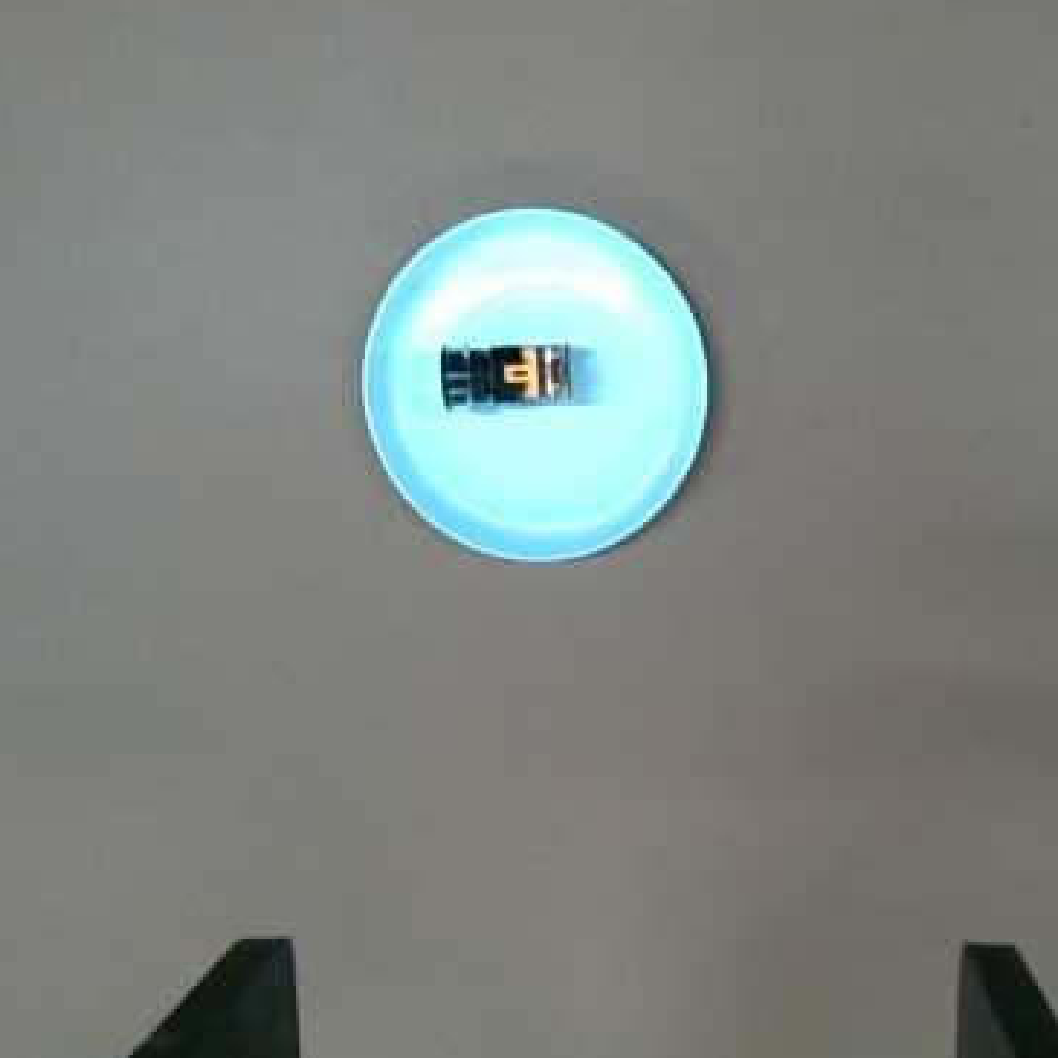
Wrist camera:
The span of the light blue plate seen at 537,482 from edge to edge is 0.183 meters.
